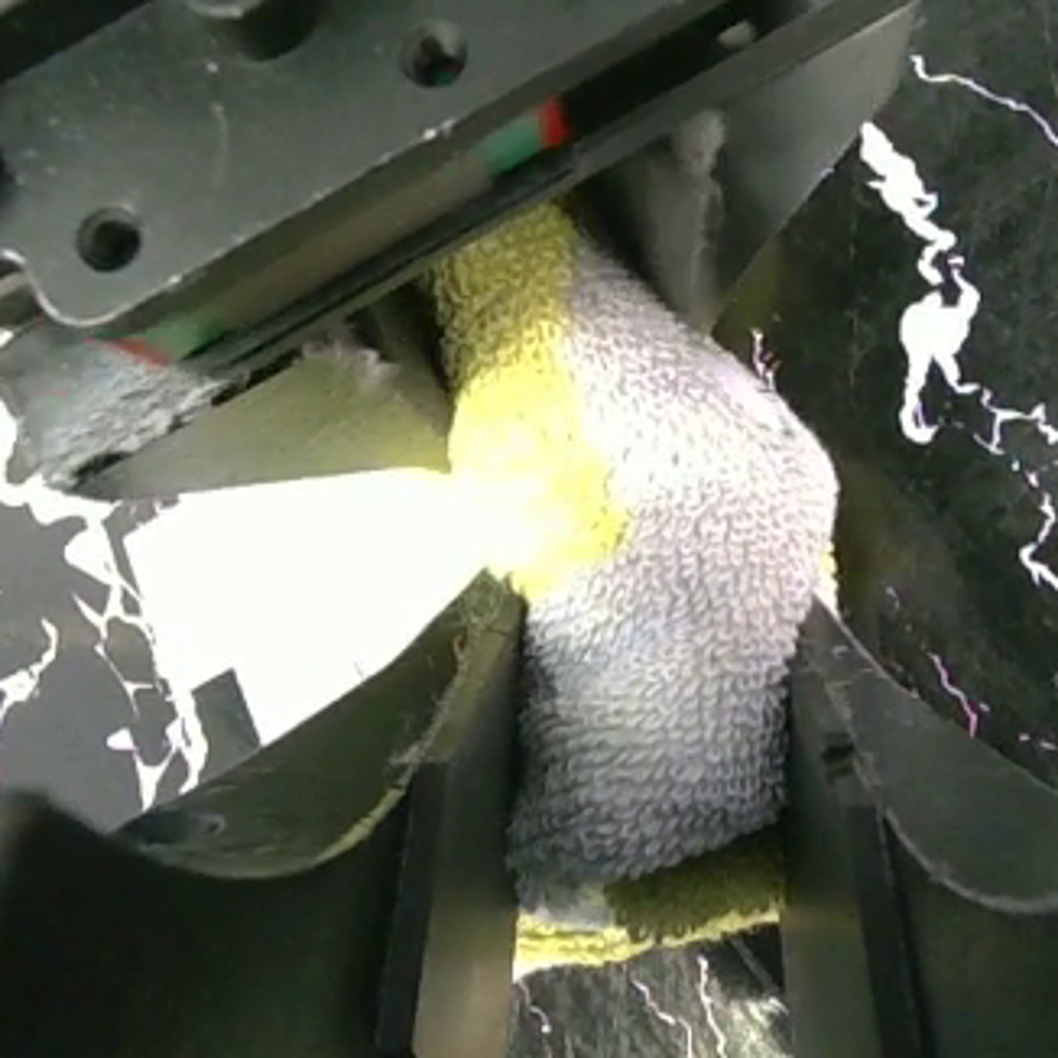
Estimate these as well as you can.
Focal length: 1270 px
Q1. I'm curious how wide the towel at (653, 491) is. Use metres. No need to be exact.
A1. About 0.03 metres.

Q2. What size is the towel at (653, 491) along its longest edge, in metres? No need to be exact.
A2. I make the towel at (653, 491) about 0.07 metres.

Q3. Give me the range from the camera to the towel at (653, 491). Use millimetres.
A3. The towel at (653, 491) sits about 127 millimetres away.

